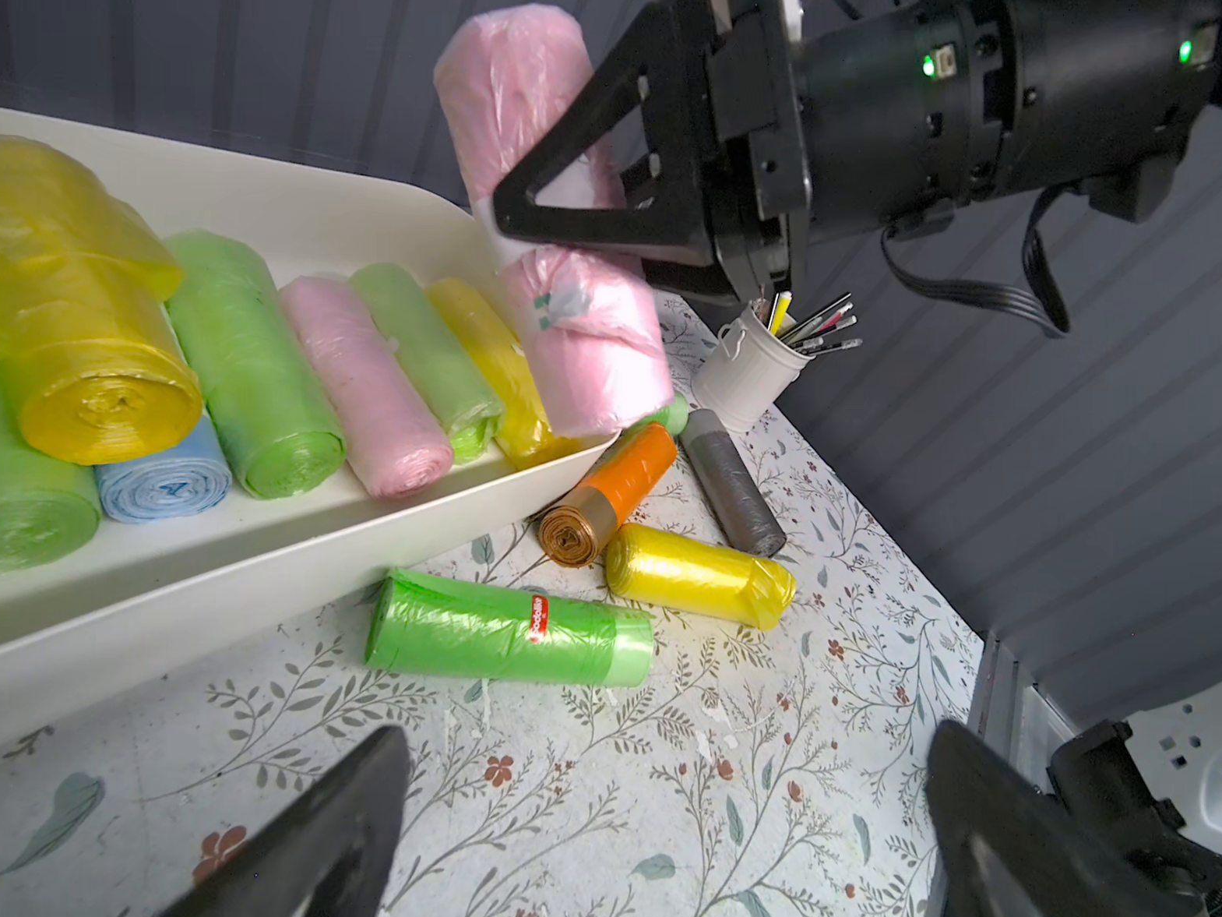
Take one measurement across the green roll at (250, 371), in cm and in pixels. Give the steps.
True size: about 14.8 cm
Edges: (186, 233), (306, 491)
Size in the image = sqrt((306 - 186)^2 + (491 - 233)^2) = 285 px
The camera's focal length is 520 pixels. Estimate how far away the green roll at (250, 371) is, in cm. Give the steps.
Depth = focal length * true size / size in the image = 520 * 14.8 / 285 = 27.0 cm
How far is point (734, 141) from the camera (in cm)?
13.8
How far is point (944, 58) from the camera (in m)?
0.135
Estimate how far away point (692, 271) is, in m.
0.192
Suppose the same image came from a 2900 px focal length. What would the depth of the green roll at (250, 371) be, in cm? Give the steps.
Depth = focal length * true size / size in the image = 2900 * 14.8 / 285 = 150.6 cm
